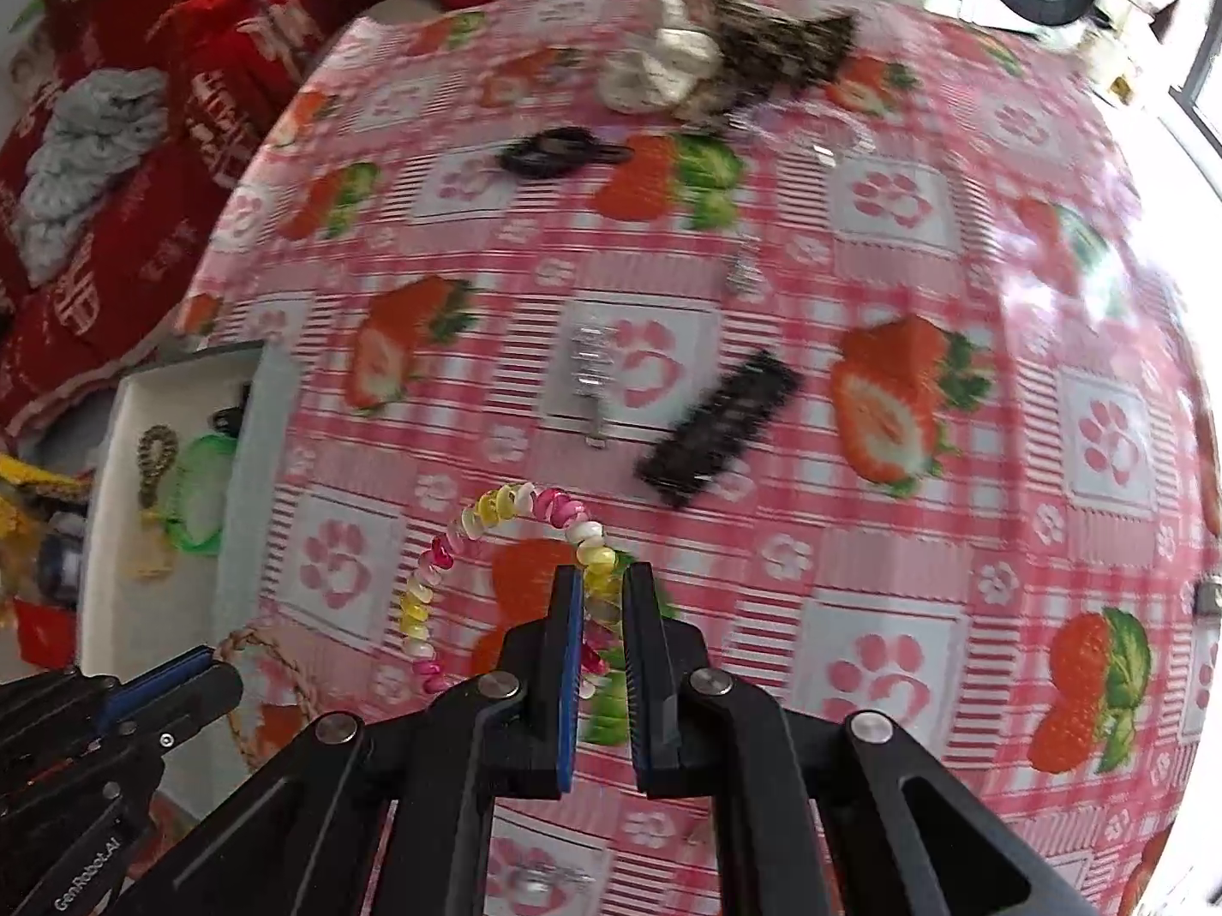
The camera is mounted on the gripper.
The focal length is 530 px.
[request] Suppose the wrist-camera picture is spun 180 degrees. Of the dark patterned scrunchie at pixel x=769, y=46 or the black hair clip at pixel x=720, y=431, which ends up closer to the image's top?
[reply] the black hair clip
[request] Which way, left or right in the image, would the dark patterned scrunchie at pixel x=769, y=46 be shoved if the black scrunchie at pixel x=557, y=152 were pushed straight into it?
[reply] right
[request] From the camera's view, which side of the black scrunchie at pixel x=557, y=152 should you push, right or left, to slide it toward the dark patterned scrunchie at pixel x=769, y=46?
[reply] left
